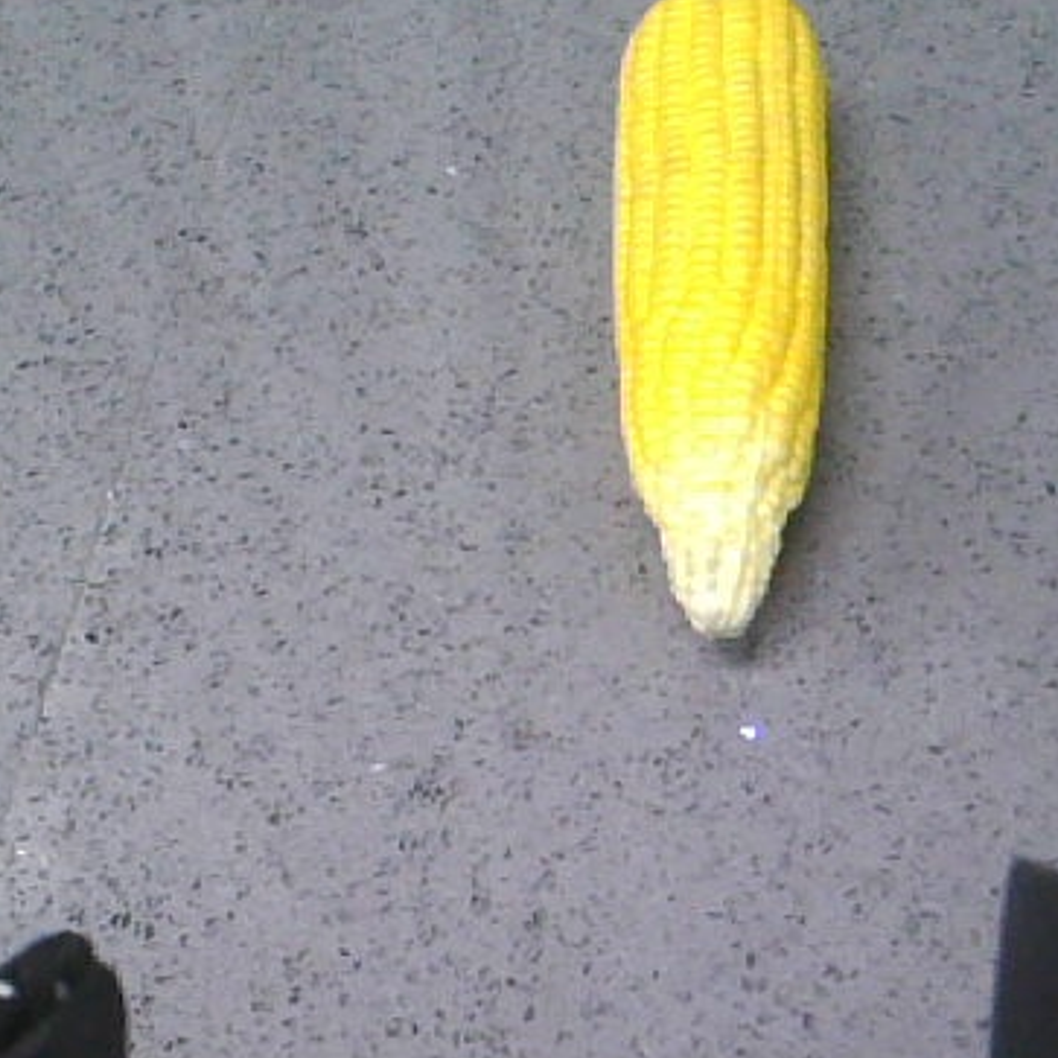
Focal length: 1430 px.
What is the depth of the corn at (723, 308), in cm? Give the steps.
Real span ≈ 4.6 cm
Opposite edges: (616, 308), (826, 308)
Span in pixels = 826 - 616 = 210 px
Depth = focal length * real span / span in pixels = 1430 * 4.6 / 210 = 31.3 cm
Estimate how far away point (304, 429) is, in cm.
34.3
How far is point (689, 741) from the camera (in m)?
0.297
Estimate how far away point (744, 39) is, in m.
0.347
